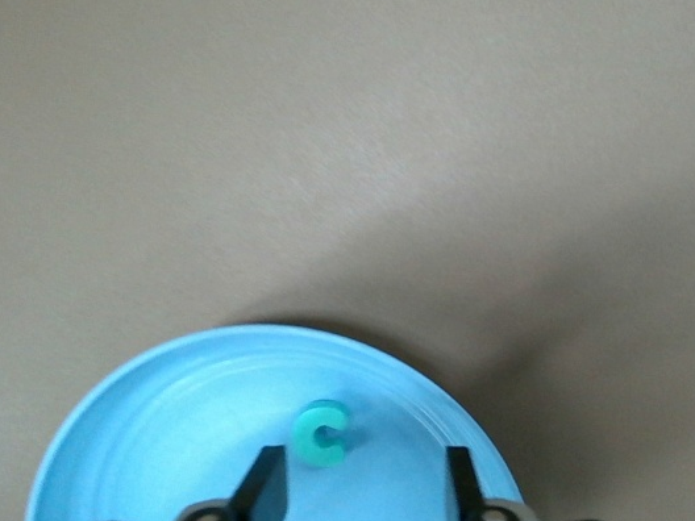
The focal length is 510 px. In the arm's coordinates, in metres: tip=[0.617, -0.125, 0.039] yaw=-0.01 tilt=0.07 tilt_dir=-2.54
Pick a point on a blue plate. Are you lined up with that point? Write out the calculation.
Blue plate: at (165, 437)
Spot straight below the gripper: (376, 422)
Error right in the image ≈ -0.087 m
Error up in the image ≈ -0.008 m
Image right, in the arm's axes = (cos(yaw), sin(yaw)) = (cos(-0.01), sin(-0.01)) = (1.000, -0.010)
Image up, in the arm's axes = (-sin(yaw), cos(yaw)) = (0.010, 1.000)
Move = error right × image right + error up × image up = -0.087 × (1.000, -0.010) + (-0.008) × (0.010, 1.000) = (-0.087, -0.007) m
Goal = tip + move = (0.617, -0.125) + (-0.087, -0.007) = (0.530, -0.132) m
Length of the move = √((-0.087)² + (-0.007)²) = 0.087 m
Lined up (within 0.02 m)? 0.087 ≥ 0.02, so no
